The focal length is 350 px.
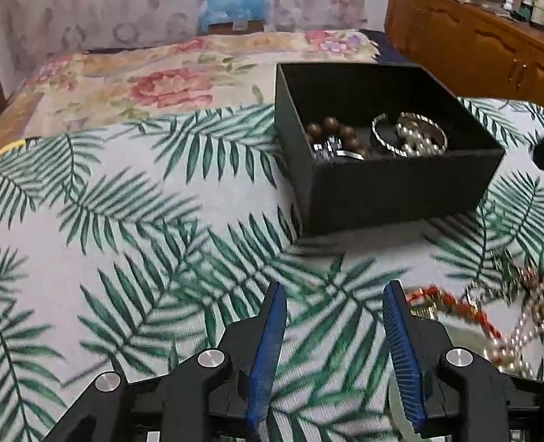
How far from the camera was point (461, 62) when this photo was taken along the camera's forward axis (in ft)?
4.594

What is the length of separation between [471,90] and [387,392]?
5.496 ft

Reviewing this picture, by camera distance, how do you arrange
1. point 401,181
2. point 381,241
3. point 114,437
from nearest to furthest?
point 114,437 → point 401,181 → point 381,241

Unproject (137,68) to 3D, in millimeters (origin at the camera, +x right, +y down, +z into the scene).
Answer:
(-496, -520, 1095)

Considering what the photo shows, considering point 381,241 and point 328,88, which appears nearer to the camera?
point 381,241

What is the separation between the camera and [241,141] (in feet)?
0.906

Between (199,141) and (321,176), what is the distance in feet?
0.453

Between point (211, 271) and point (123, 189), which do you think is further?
point (123, 189)

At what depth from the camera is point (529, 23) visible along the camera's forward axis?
1167mm

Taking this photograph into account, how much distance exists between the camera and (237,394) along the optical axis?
0.073 m

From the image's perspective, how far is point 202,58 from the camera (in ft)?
3.696

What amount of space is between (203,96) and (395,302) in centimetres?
93.8

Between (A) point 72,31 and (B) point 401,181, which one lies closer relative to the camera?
(B) point 401,181

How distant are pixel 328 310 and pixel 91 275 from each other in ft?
0.454

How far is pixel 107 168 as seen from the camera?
0.835 feet

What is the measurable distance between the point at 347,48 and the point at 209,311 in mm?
1299

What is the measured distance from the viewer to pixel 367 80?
0.266 metres

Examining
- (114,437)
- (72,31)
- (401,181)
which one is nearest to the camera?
(114,437)

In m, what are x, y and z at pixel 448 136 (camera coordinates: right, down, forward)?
(0.135, -0.065, 0.241)

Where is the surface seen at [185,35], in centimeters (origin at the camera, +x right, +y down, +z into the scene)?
(-54.2, -104.7, 178.9)

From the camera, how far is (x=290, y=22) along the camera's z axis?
72.77 inches

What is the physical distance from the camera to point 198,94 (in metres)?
0.942

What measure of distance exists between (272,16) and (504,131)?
1.880m
